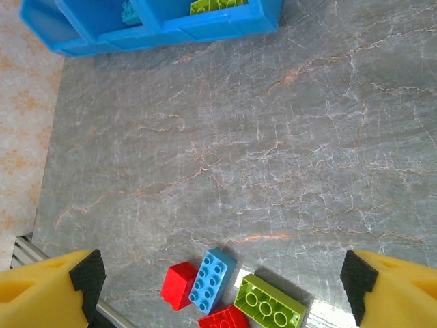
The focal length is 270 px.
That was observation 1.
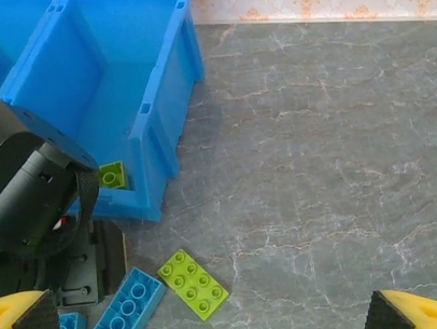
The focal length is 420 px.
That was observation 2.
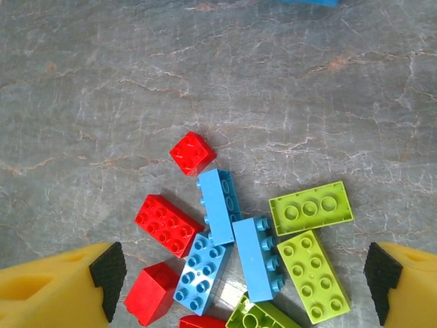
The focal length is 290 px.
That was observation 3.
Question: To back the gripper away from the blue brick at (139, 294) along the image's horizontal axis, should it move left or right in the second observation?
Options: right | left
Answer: right

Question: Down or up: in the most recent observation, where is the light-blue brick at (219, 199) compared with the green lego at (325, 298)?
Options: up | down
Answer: up

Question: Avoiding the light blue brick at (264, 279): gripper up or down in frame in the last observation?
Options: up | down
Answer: up

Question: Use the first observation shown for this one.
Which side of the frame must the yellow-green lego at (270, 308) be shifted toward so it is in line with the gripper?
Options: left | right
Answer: left

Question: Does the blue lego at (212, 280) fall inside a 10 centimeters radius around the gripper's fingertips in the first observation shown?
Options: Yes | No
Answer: No

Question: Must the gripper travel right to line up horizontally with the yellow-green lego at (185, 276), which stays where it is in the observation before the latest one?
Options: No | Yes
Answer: No

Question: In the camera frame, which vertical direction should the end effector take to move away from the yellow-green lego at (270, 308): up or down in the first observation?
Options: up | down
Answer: up

